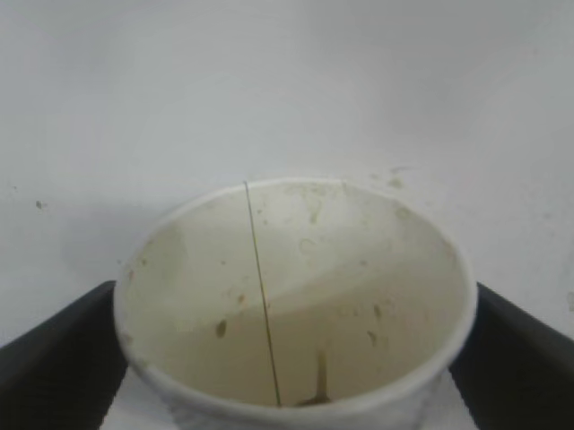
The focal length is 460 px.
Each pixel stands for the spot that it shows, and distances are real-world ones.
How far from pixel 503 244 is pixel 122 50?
0.165 meters

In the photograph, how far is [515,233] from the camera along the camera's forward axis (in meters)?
0.177

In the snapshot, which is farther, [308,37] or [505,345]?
[308,37]

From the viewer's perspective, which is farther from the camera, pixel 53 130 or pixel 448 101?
pixel 53 130

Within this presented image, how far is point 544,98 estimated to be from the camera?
0.507 ft

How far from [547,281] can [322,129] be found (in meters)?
0.106

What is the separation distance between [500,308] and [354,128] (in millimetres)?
92

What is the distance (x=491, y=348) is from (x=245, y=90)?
0.406 ft

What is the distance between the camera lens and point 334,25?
16.0 cm

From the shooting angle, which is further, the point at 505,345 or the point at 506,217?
the point at 506,217

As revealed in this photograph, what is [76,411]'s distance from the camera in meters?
0.095

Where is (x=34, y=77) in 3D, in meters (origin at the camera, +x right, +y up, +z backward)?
(-0.104, 0.051, -0.188)

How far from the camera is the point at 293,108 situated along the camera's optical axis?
17.7 centimetres

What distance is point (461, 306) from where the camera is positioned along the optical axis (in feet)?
0.374

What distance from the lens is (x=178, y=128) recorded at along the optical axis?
0.187 m

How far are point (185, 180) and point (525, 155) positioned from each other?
13.1cm

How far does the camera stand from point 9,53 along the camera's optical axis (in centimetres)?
18.5

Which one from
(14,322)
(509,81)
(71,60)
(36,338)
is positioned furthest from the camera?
(14,322)

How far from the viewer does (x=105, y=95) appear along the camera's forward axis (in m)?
0.186

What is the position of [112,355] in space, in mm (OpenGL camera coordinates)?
(-43, -36, -111)

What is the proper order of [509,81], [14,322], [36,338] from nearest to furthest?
[36,338]
[509,81]
[14,322]

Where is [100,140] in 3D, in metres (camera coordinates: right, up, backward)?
(-0.080, 0.026, -0.194)

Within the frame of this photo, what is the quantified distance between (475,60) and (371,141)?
0.044 m
